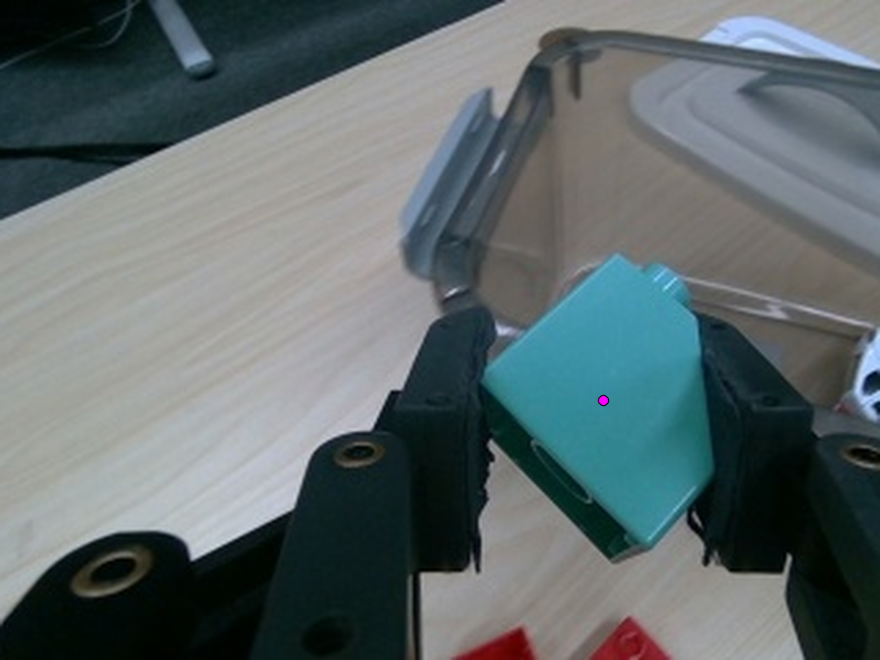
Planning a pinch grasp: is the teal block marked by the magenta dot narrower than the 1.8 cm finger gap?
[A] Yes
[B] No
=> [B]
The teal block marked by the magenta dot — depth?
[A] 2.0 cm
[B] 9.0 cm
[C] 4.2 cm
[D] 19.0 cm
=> [B]
